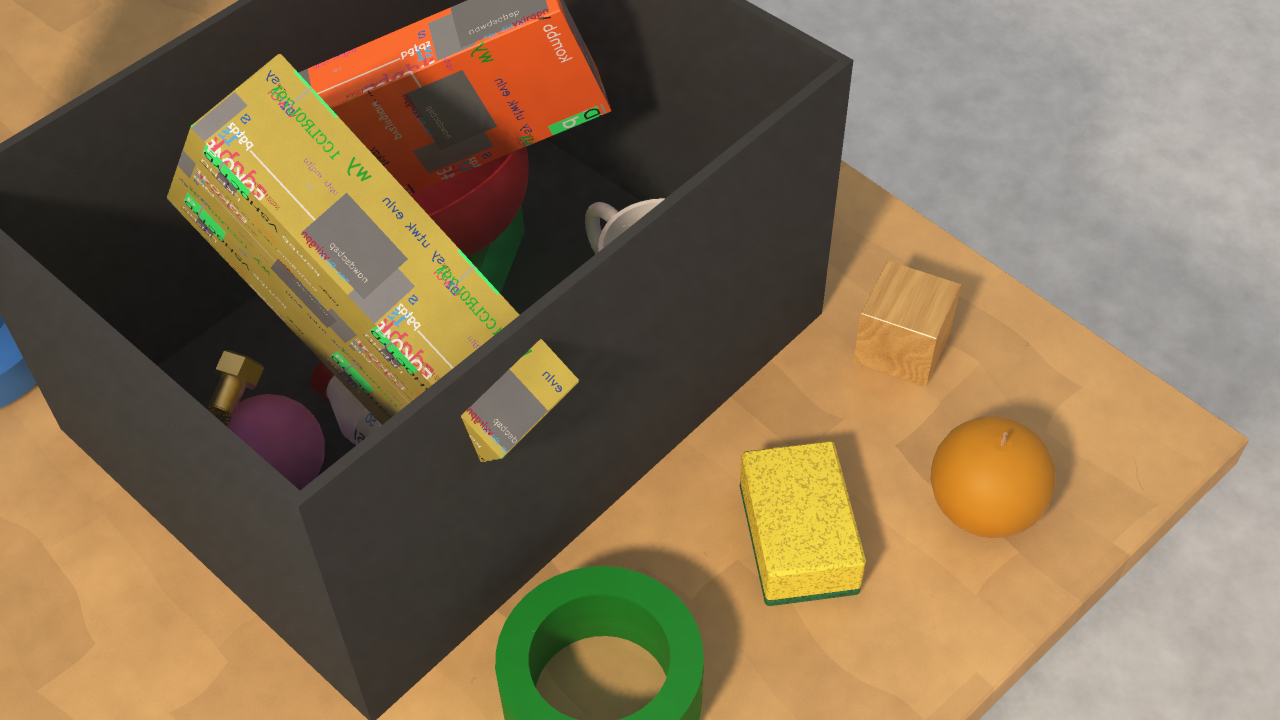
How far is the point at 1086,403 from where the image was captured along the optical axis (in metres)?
0.984

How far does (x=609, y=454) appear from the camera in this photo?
89.8 cm

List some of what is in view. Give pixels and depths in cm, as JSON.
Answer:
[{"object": "sponge", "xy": [801, 523], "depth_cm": 88.8}, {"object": "box", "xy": [351, 257], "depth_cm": 73.4}]

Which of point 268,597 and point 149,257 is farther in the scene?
point 149,257

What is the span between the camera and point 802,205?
0.915 m

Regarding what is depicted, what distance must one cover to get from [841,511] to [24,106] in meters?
0.706

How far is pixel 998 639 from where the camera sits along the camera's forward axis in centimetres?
88.0

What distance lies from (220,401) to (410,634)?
18.4 centimetres

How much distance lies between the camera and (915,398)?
988 mm

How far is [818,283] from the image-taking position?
39.36 inches

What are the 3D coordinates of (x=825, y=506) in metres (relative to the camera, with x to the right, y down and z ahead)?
(0.108, 0.085, 0.895)

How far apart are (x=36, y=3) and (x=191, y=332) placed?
40.5 cm

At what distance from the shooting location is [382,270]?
73.9 cm

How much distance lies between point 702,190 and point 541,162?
0.335 meters

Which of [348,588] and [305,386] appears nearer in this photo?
[348,588]

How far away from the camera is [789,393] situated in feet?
3.254

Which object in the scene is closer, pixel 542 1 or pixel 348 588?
pixel 348 588

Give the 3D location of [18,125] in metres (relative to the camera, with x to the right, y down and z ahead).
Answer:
(-0.468, -0.176, 1.158)
